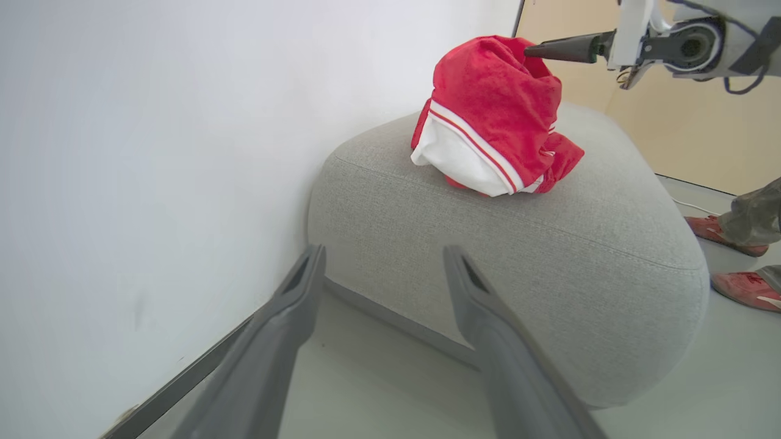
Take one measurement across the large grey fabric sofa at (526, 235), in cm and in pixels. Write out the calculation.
Real span ≈ 51.7 cm
Edges: (326, 161), (707, 302)
Apparent span = √((707 − 326)² + (302 − 161)²) = 406 px
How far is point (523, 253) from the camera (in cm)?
35.6
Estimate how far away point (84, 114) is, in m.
0.240
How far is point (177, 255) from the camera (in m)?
0.365
